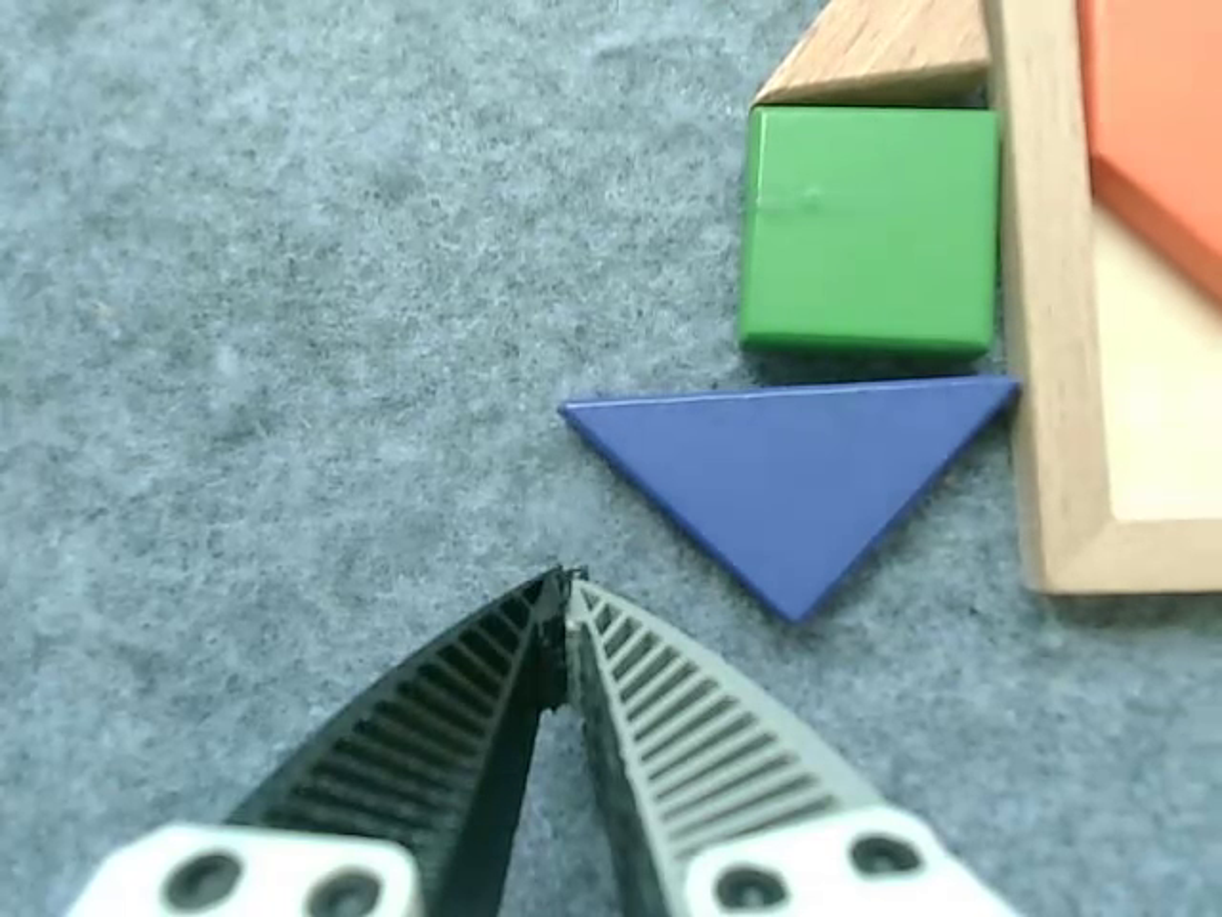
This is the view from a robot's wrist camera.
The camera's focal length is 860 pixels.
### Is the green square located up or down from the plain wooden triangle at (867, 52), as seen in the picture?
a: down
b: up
a: down

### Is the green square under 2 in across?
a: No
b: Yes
b: Yes

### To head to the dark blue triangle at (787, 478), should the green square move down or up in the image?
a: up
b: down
b: down

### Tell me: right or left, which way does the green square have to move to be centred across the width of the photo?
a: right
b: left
b: left

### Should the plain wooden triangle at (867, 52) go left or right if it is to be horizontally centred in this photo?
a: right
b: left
b: left

